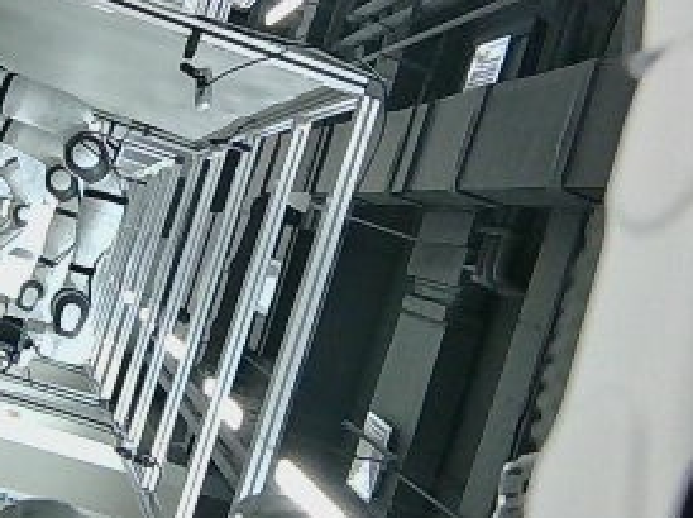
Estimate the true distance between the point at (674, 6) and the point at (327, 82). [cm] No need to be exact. Close to 227 centimeters.
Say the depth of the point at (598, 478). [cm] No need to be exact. Around 9 centimeters.
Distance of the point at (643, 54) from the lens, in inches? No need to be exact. It's roughly 5 inches from the lens.
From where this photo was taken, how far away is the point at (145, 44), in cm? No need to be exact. That's 246 centimeters.
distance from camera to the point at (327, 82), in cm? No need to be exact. Estimated at 235 centimeters.
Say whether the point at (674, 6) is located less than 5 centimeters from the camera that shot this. No
